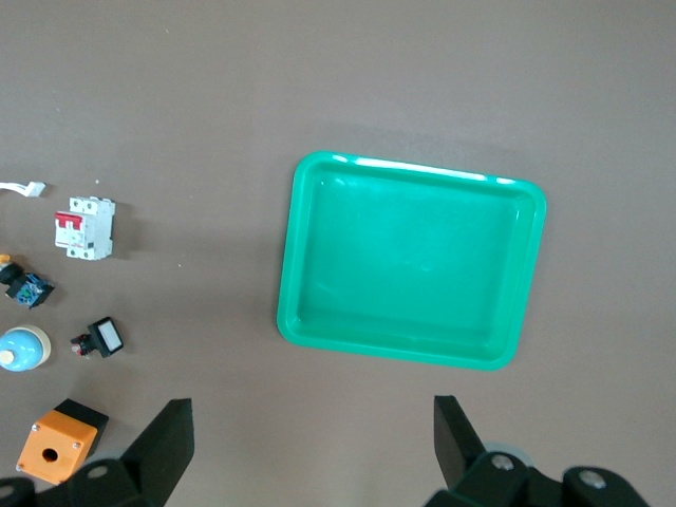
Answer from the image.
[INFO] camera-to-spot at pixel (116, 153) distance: 54.9 centimeters.
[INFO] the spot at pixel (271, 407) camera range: 60.5 centimeters.
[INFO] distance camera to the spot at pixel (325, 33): 52.3 centimeters.
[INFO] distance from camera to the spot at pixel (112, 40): 52.7 centimeters.
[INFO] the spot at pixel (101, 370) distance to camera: 59.9 centimeters.
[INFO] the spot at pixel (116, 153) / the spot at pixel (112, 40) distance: 14.4 centimeters.
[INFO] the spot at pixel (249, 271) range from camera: 57.3 centimeters.
